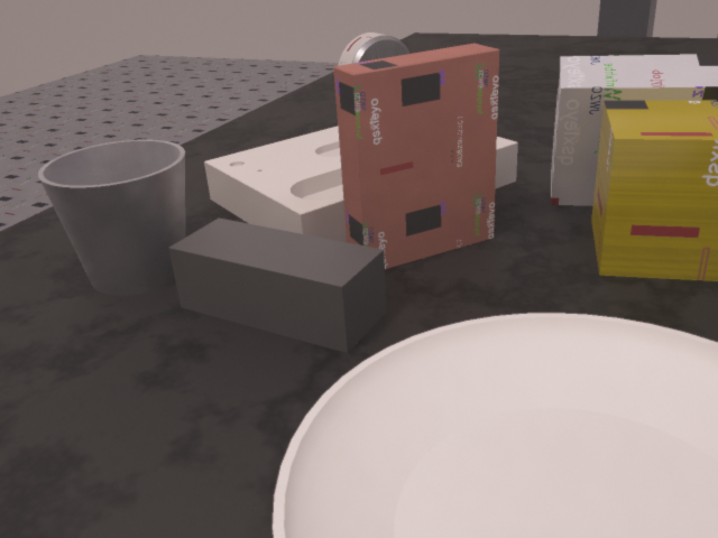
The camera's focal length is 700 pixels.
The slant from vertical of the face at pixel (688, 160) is 0 degrees.
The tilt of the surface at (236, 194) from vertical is 0 degrees.
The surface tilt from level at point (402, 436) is 25 degrees.
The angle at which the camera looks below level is 28 degrees.
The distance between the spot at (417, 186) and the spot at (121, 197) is 0.180 m.
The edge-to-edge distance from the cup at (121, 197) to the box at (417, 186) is 0.098 m.
